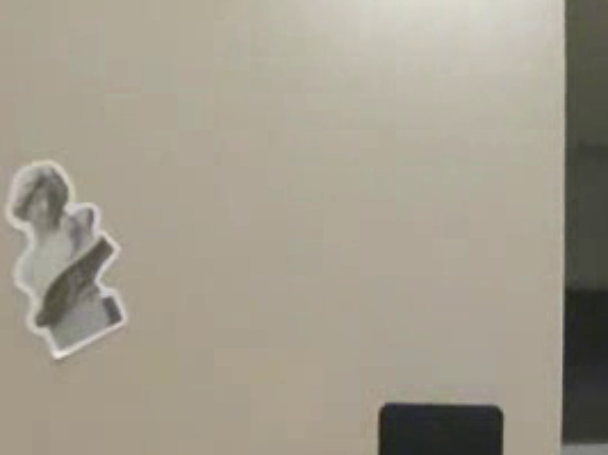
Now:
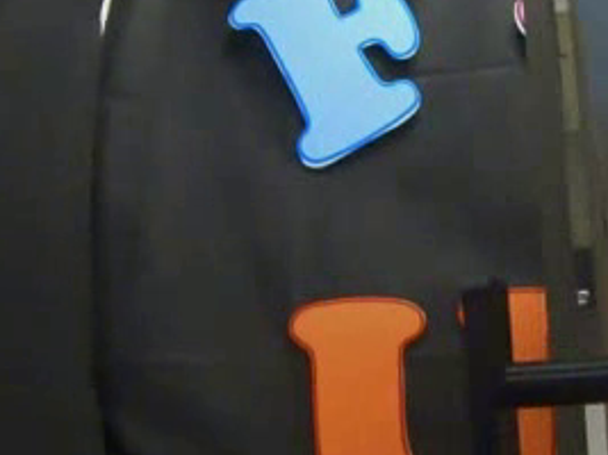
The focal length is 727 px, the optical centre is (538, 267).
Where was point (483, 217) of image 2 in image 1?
hidden
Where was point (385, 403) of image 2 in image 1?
out of view
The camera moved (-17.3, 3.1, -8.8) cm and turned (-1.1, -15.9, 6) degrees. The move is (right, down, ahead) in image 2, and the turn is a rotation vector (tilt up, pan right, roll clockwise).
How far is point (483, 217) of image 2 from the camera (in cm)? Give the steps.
In image 1: hidden, so can't triangulate
Depth by eye ≈ 78.9 cm
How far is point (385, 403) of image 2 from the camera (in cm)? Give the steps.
In image 1: out of view, so can't triangulate
Depth by eye ≈ 73.8 cm
